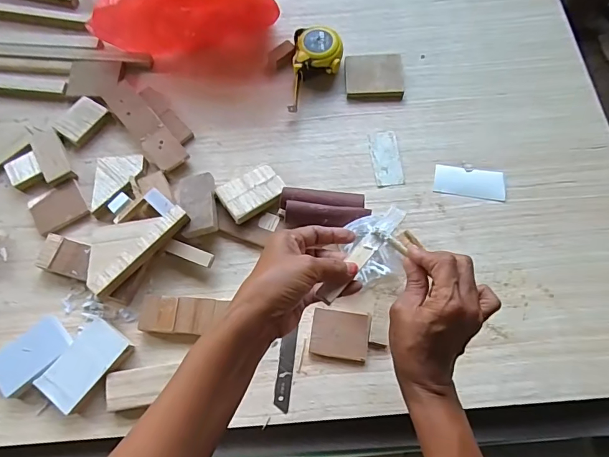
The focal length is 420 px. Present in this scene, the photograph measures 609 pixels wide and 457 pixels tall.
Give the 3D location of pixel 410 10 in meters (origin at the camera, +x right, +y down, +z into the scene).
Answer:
(0.165, -0.340, 0.658)

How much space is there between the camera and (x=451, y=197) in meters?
0.543

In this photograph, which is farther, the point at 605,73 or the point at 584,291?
the point at 605,73

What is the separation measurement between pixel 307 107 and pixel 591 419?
0.516 meters

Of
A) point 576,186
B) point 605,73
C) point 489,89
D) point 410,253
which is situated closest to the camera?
point 410,253

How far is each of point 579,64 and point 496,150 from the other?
0.602ft

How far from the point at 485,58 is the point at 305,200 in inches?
13.96

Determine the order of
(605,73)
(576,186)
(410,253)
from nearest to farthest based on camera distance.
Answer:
(410,253) < (576,186) < (605,73)

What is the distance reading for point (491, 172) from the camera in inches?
21.56

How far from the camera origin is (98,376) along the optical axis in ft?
1.488

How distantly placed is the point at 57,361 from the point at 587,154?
2.252 feet

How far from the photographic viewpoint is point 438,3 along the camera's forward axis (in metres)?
0.657

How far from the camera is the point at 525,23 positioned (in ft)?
2.038

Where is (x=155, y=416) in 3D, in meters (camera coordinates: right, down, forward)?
(-0.102, 0.129, 0.289)

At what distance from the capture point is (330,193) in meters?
0.512

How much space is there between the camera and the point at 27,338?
0.477m

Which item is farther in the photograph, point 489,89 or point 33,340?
point 489,89

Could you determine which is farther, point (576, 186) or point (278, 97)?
point (278, 97)

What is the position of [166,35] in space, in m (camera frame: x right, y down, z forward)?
(-0.204, -0.285, 0.624)

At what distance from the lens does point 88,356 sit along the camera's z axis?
0.455m

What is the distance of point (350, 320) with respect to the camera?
48.1 centimetres

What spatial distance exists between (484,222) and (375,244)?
0.223 m

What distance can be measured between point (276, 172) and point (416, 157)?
0.189m
